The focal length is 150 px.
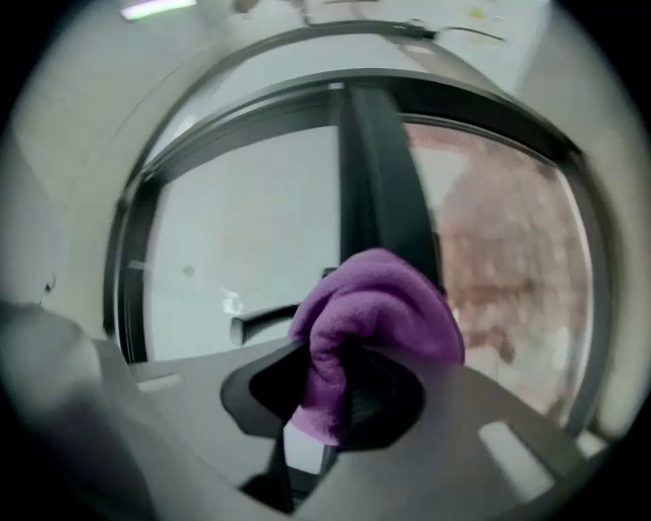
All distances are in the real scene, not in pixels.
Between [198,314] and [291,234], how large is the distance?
27.2 cm

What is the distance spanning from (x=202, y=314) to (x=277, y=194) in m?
0.30

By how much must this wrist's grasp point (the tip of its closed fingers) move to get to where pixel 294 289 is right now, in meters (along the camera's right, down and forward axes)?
(-0.048, -0.001, 0.151)

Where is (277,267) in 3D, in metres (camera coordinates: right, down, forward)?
(-0.089, 0.014, 0.270)

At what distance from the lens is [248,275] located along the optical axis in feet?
0.90

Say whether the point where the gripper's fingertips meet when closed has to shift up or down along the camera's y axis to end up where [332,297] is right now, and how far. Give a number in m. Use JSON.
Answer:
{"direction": "up", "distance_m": 0.030}

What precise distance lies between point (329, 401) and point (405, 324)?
0.07 m

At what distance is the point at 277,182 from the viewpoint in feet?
1.02

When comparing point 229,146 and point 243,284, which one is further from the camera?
point 229,146

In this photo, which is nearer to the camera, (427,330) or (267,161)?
(427,330)

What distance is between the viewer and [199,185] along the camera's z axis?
343 mm

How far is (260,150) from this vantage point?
34.2 centimetres

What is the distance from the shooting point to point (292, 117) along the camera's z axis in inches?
11.91

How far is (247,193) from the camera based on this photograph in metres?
0.31

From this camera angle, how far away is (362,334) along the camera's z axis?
0.08 metres

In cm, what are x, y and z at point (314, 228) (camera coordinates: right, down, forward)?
(-2.2, -5.7, 27.9)

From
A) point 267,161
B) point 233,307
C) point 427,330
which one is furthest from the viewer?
point 267,161

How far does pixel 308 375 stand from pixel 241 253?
0.882 ft

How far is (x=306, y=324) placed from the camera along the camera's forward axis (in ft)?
0.31

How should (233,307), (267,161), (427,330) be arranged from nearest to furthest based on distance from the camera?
(427,330), (233,307), (267,161)

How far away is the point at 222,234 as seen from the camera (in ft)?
0.98

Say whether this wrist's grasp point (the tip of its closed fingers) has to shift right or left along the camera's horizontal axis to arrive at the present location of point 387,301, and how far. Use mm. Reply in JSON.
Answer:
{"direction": "right", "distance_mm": 41}

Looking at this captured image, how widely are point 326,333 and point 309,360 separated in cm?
2.6

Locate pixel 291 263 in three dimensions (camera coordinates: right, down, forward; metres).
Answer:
(-0.062, 0.007, 0.268)

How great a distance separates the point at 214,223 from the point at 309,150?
28.4 centimetres

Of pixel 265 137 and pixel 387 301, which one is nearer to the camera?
pixel 387 301

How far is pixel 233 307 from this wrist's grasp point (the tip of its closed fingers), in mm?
237
